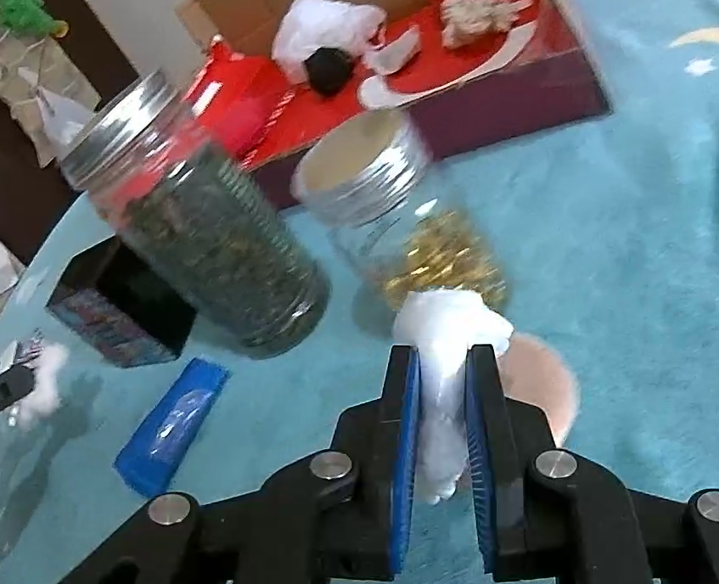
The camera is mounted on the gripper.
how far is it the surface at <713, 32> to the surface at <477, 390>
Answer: 250 mm.
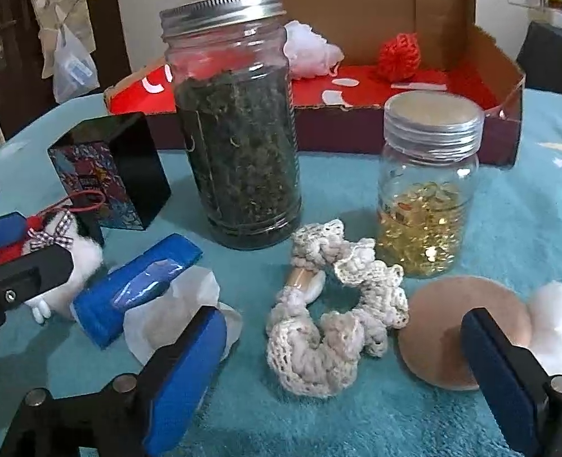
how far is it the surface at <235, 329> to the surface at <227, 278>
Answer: 47 mm.
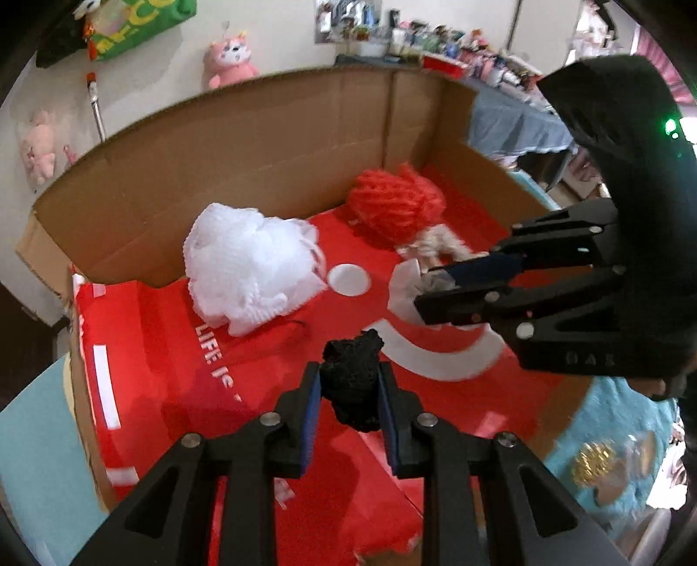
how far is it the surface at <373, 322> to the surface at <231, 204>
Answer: 139 mm.
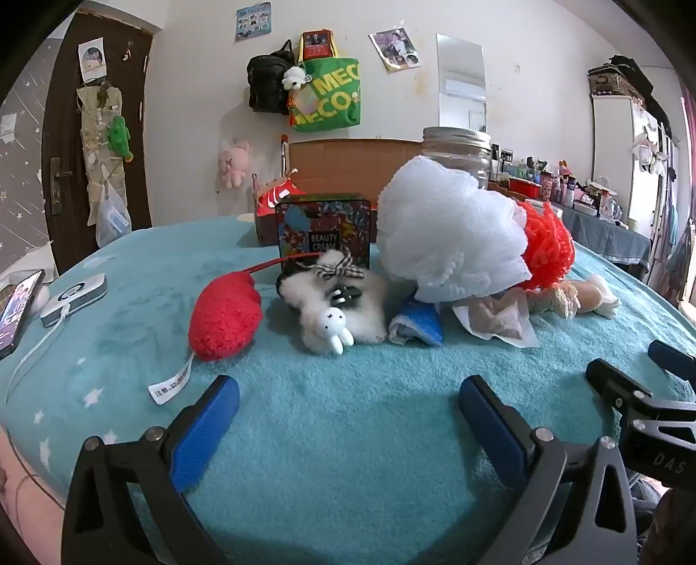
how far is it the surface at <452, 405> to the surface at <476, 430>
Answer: 19 mm.
